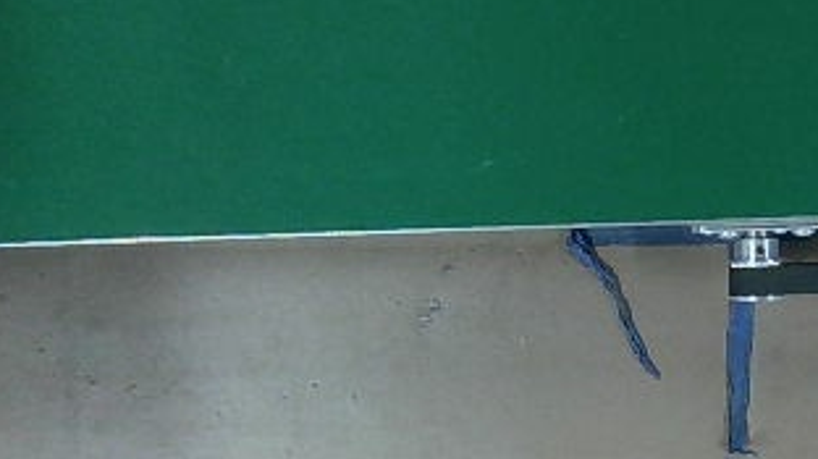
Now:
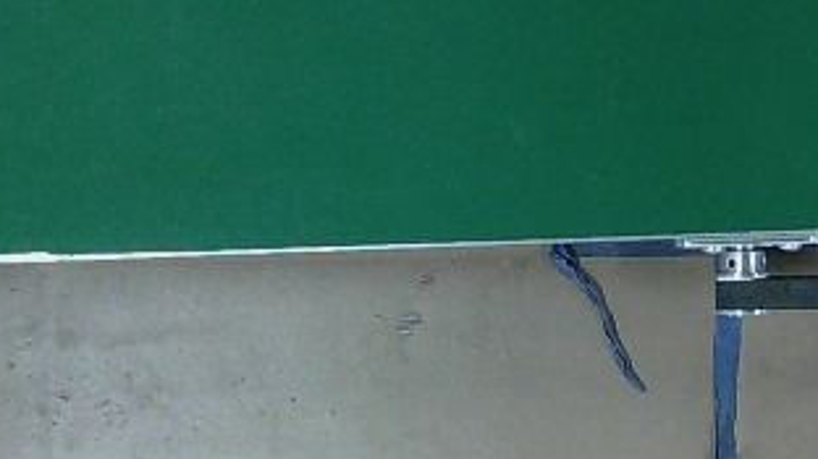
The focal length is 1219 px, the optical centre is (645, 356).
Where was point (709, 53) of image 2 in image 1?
[724, 43]
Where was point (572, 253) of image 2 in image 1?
[589, 241]
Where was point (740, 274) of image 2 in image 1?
[754, 260]
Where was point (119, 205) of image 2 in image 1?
[149, 190]
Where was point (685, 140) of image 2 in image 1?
[701, 127]
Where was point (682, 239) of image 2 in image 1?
[698, 225]
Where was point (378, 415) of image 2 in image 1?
[398, 400]
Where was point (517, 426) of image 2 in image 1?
[534, 411]
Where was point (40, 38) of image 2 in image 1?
[73, 26]
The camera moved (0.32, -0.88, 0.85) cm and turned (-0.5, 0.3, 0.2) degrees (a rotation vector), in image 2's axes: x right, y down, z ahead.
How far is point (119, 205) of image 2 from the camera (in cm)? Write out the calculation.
Match in image 1: (149, 190)
Lens distortion: small
With the camera's turn undone = (149, 190) rotated by (0.5, -0.3, -0.2) degrees = (140, 181)
Disparity in y = 181 - 205 = -24 px
Pixels from centre = 181 - 356 = -175 px
Depth = (focal length * move down - pixels from centre * move ahead) / disparity = (1219 * (-0.88) - (-175) * 0.85) / (-24) = (-1072.72 - (-148.75)) / (-24) = -923.97 / (-24) = 38.5 cm
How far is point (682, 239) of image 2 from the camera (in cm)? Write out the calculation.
Match in image 1: (698, 225)
Lens distortion: small
With the camera's turn undone = (698, 225) rotated by (0.5, -0.3, -0.2) degrees = (691, 214)
Disparity in y = 214 - 239 = -25 px
Pixels from centre = 214 - 356 = -142 px
Depth = (focal length * move down - pixels from centre * move ahead) / disparity = (1219 * (-0.88) - (-142) * 0.85) / (-25) = (-1072.72 - (-120.7)) / (-25) = -952.02 / (-25) = 38.1 cm
